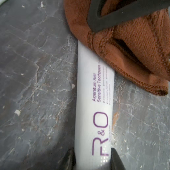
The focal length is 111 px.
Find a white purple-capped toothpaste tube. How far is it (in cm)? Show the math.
Location: (94, 101)
Endpoints: (75, 111), (112, 113)
Span in pixels = √((112 − 75)² + (113 − 111)²) = 37 px
Actual span ≈ 3.2 cm
Depth = focal length × actual span / span in pixels = 111 × 3.2 / 37 = 9.6 cm
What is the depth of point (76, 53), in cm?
12.5
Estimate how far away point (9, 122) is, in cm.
8.9
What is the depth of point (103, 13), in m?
0.104
